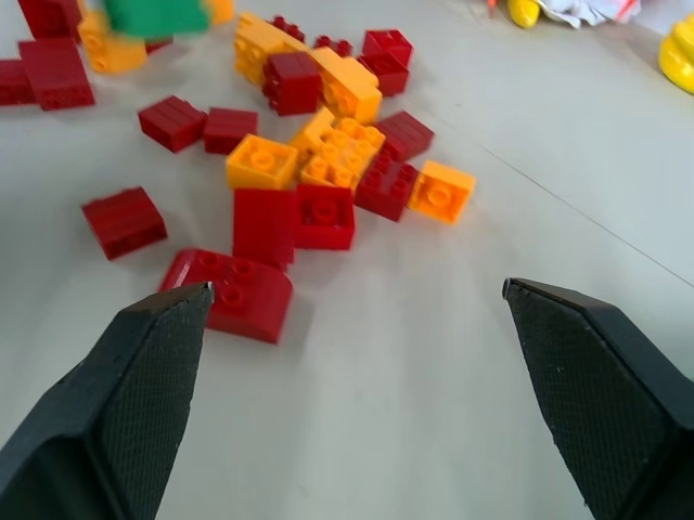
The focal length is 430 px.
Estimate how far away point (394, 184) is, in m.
0.25
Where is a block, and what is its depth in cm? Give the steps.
Pixel: (126, 222)
Opposite edges: (95, 233), (156, 209)
Apparent size = √((156 - 95)² + (233 - 209)²) = 66 px
Physical size ≈ 3.0 cm
Depth = focal length × physical size / apparent size = 430 × 3.0 / 66 = 19.5 cm
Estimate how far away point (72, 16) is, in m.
0.29
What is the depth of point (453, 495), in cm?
17.2
